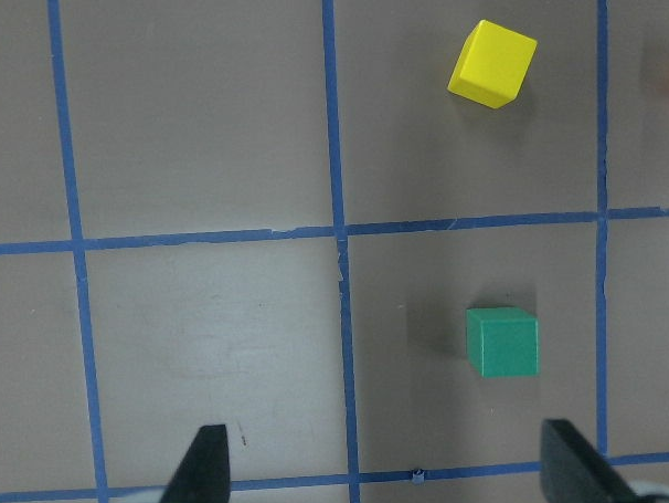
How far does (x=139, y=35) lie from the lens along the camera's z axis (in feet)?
1.477

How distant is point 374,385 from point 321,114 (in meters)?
0.255

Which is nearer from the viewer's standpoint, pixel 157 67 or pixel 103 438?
pixel 157 67

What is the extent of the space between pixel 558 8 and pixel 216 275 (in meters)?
0.388

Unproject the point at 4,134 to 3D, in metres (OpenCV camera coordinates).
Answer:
(-0.294, -0.104, 0.458)

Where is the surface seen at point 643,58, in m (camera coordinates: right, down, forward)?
(0.277, -0.174, 0.455)

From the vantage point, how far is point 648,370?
19.05 inches

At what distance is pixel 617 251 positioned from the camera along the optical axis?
47.2cm

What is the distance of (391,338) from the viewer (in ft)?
1.572

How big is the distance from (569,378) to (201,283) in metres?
0.357

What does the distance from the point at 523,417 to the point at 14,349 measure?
0.483 m

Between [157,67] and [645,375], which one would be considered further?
[645,375]

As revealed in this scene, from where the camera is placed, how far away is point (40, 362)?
48.0 cm

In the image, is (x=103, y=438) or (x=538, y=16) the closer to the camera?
(x=538, y=16)

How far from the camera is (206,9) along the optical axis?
448 millimetres

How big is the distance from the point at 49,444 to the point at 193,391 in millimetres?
148

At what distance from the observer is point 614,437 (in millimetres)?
490

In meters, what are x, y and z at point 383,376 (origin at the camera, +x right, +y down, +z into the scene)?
(0.046, 0.118, 0.483)

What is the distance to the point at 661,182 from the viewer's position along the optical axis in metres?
0.466

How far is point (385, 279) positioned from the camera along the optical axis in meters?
0.474

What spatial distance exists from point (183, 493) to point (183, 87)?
1.340 feet
